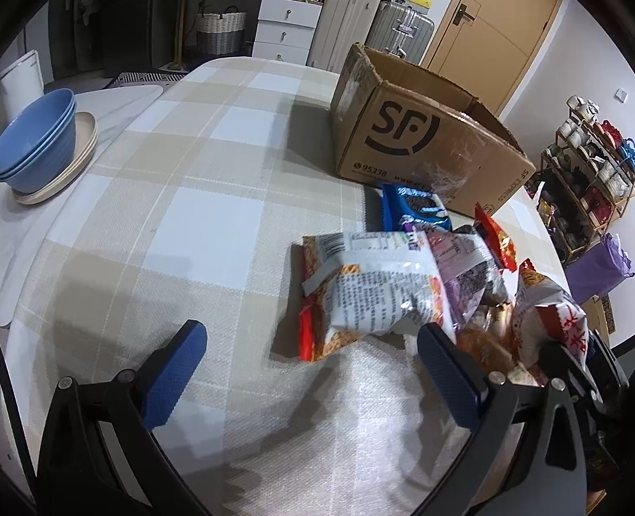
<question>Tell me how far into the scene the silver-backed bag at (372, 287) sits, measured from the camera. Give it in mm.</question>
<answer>about 143mm</answer>
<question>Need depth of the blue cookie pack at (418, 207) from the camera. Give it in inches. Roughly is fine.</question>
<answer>about 9in</answer>
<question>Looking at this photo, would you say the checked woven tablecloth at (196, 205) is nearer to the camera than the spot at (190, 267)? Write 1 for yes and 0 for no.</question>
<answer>0</answer>
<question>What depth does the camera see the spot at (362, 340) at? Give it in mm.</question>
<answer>about 177mm</answer>
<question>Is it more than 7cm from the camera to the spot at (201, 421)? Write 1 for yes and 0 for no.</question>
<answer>1</answer>
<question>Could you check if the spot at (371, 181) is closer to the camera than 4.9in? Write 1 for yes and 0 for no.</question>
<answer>0</answer>
